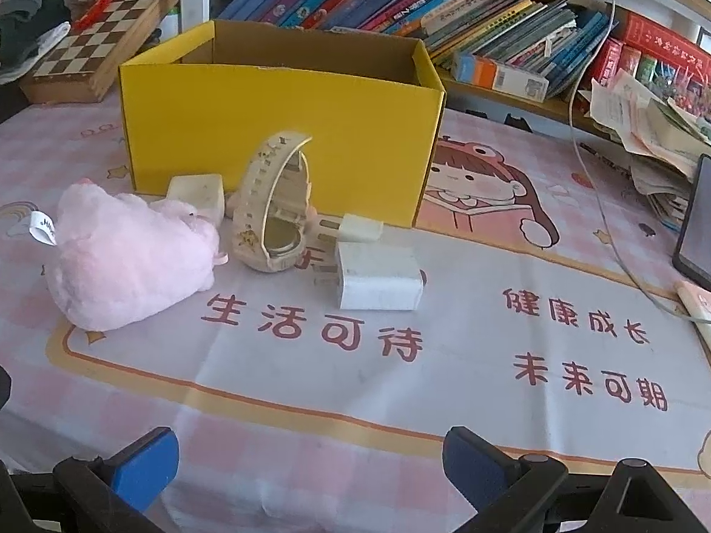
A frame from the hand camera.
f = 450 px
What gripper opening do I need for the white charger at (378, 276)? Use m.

About 0.052 m across.

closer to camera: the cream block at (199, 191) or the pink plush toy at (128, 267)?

The pink plush toy sits closer.

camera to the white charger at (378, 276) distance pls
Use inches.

The camera is 10.5 in from the white charger at (378, 276).

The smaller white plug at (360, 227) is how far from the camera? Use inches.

About 11.9 in.

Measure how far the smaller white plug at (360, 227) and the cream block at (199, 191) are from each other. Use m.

~0.119 m

